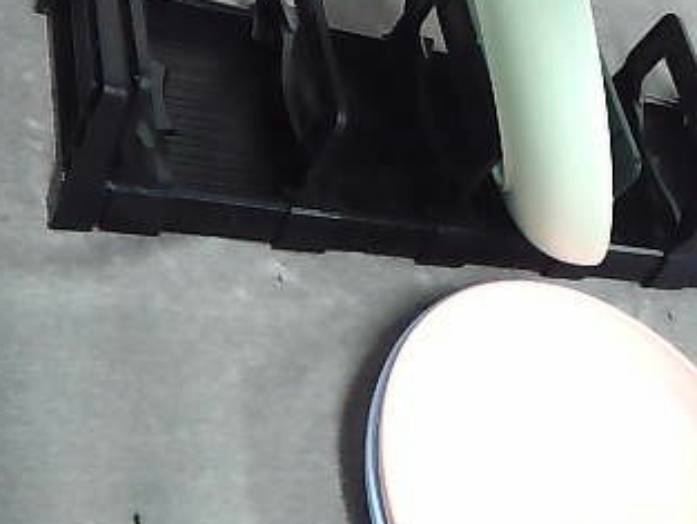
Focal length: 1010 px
Need depth of the pink plate @ (x=597, y=480) from the camera. Measure in millimeters. Roughly is fine. Tell me briefly. Its depth is about 433 millimeters.
Check if the spot at pixel (x=655, y=447) is closer to camera than the green plate @ (x=531, y=56). Reply YES or NO. NO
Could you figure out which of the rack @ (x=199, y=121) and the spot at pixel (x=112, y=491) is farther away? Tell me briefly. The rack @ (x=199, y=121) is further.
